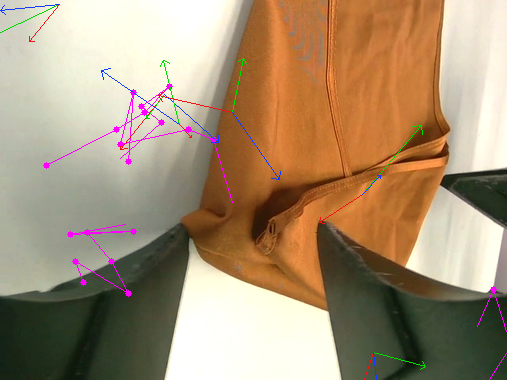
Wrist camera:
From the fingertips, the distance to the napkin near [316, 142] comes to 8.9 cm.
